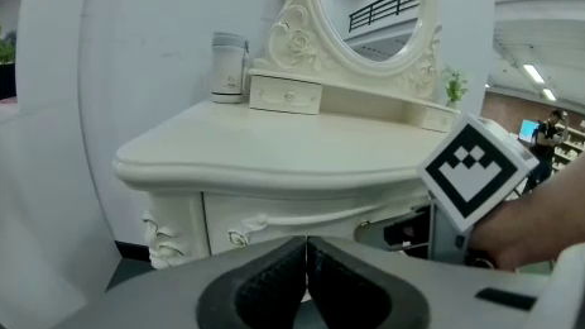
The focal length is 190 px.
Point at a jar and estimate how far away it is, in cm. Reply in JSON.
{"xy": [229, 67], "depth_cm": 44.3}
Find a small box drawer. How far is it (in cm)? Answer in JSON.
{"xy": [286, 91], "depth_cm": 43.2}
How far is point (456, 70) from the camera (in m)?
0.603
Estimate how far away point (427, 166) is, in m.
0.141
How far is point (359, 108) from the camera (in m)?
0.592
